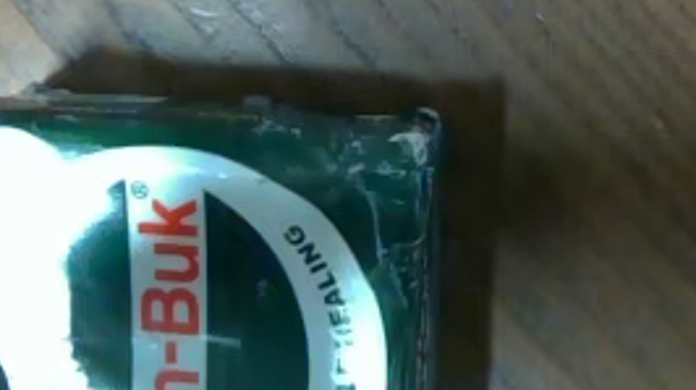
**what depth is the spot at [137, 40] at
A rough figure will do. Tell me briefly.**
Somewhere near 0.13 m.

**Work out how far the spot at [393, 380] is from the camera's viewpoint. A rough figure will do. Tell me briefly.**
About 0.11 m from the camera.

**In this picture, how far from the camera is the spot at [467, 249]? A rough figure will do. Tell me briefly.**
It's roughly 0.13 m from the lens.

**How far off is the spot at [694, 325] from whoever took this picture? A rough figure will do. Tell me briefly.**
The spot at [694, 325] sits about 0.12 m away.

**What's the distance between the spot at [137, 40] and the spot at [694, 325]? A rough figure will do. Tell me briefly.**
0.09 m or so.

**For this image, determine the depth of the spot at [522, 145]. A rough figure will do. Tell me briefly.**
The spot at [522, 145] sits about 0.12 m away.

**Camera-to-spot at [116, 48] range? A rough figure will do. Tell me briefly.**
About 0.13 m from the camera.

